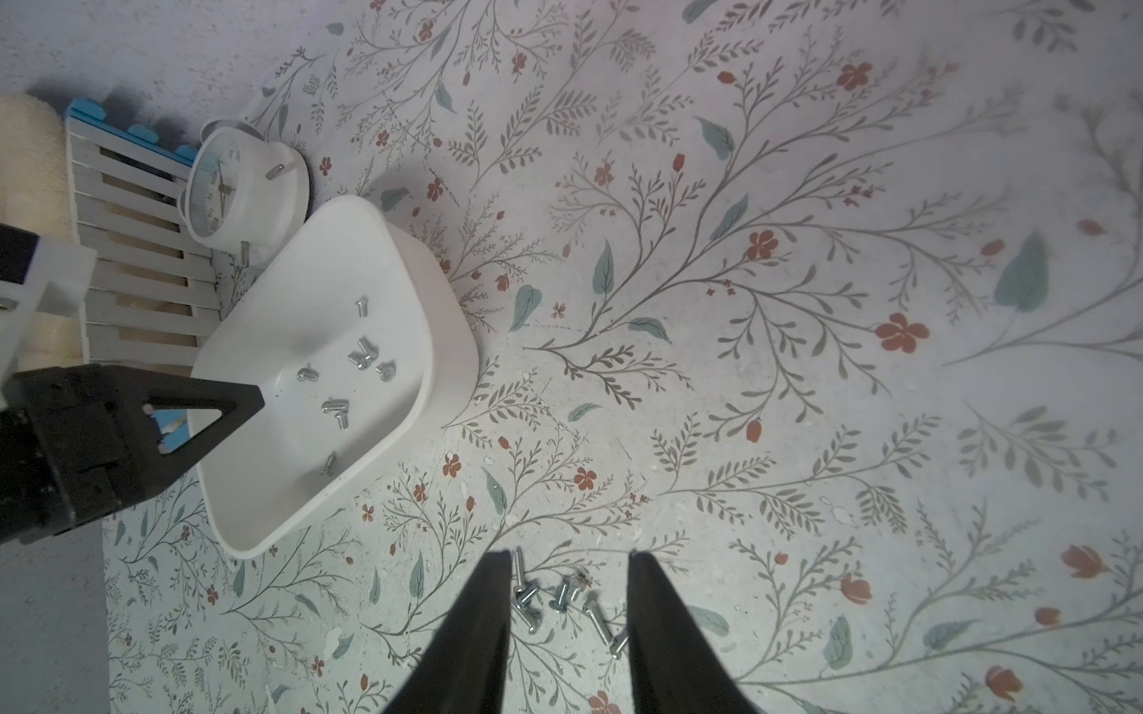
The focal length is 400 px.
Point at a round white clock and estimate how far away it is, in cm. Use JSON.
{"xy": [244, 199], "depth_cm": 33.8}
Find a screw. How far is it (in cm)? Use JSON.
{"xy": [593, 603], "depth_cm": 24.0}
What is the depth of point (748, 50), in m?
0.230
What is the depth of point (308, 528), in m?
0.353
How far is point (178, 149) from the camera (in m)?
0.452
